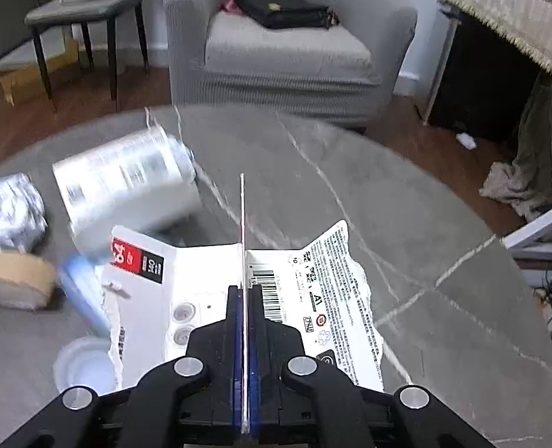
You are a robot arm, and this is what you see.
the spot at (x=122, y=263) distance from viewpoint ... 0.12 m
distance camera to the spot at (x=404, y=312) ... 0.21 m
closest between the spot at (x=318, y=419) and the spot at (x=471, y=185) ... the spot at (x=318, y=419)
